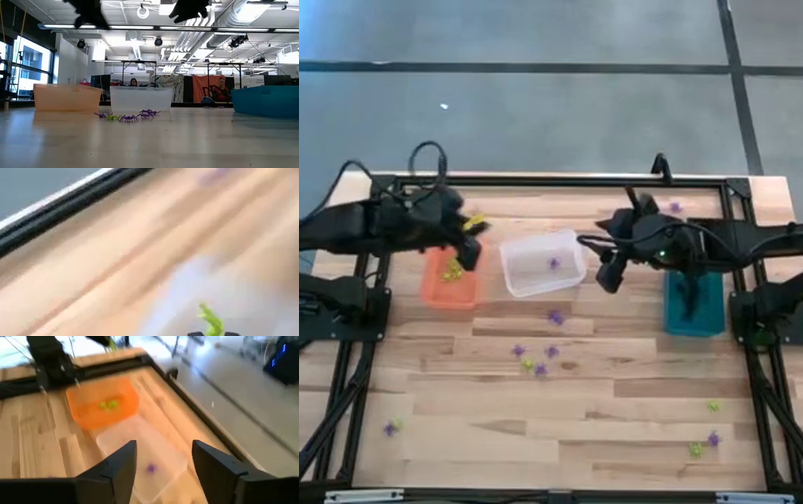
(1) How far off is pixel (35, 253) from whoever took this picture (centimetres)?
Solution: 43.2
(2) Pixel (108, 248) — depth (centimetres)?
Solution: 45.3
(3) farther from camera: pixel (20, 169) or pixel (127, 213)?
Solution: pixel (20, 169)
(4) How far does pixel (125, 316) lie from the point of view of this shot (centimetres)?
Solution: 39.7
(5) Let me know the depth of pixel (50, 253). Give it in centimetres.
Solution: 43.5
(6) Any idea how far pixel (108, 248) is from pixel (35, 253) (centimetres)?
Solution: 8.4
(7) How far away does pixel (251, 256) sit from the point where this was shot (centimetres)?
Solution: 48.2
